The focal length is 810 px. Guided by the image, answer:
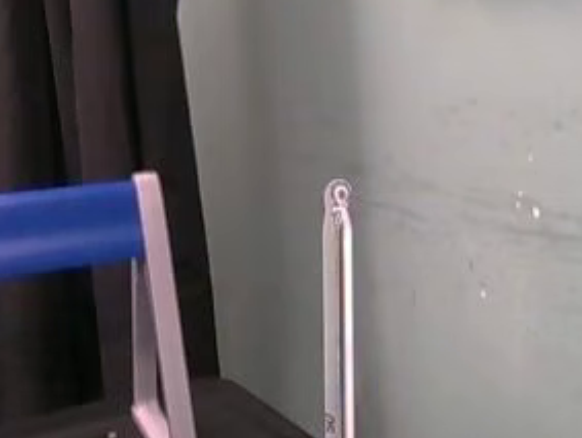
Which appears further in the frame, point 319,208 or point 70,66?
point 319,208

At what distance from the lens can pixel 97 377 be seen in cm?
128.4

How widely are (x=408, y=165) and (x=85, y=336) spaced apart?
57.2 centimetres

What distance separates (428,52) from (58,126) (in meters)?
0.56

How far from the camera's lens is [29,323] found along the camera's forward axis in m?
1.19

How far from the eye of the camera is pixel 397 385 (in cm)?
115.7

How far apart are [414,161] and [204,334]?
377mm

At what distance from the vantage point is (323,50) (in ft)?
3.86

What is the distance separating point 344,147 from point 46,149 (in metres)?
0.44

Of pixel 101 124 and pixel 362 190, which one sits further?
pixel 362 190

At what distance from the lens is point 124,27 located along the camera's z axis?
103.1cm

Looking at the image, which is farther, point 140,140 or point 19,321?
point 19,321

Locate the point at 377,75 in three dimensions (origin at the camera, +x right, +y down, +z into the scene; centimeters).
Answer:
(11.5, -19.3, 107.8)

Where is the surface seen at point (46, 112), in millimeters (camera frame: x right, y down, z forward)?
(-358, -157, 1178)

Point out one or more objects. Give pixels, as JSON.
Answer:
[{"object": "thermometer", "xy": [338, 340]}]

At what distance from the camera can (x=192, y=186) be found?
1.11 meters

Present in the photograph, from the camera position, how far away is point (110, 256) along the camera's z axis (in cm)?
71.5

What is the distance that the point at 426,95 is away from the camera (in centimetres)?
100.1
